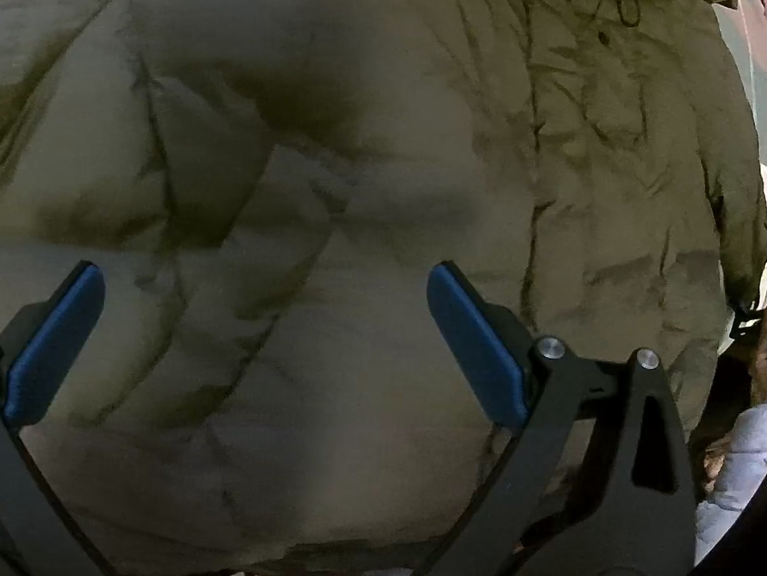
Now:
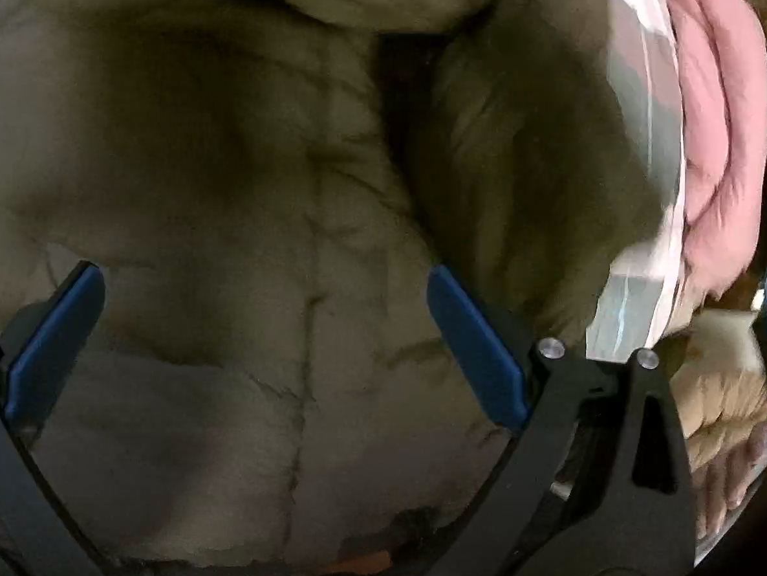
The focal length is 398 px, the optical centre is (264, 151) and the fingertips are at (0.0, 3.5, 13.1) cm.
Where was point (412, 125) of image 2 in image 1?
[593, 45]
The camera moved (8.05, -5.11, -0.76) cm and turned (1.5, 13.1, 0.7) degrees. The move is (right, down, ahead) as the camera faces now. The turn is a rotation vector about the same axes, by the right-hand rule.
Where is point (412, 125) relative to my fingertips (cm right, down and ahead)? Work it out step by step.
Match in image 1: (593, 45)
Lens distortion: too large to triangulate
Estimated depth ~ 24.6 cm
Right of the camera ~ 9.7 cm
Down from the camera ~ -1.7 cm
Offset = (right, down, depth) - fingertips = (9.7, -1.7, 24.6) - (0.0, 3.5, 13.1) = (9.7, -5.2, 11.5) cm
Between the fingers? no
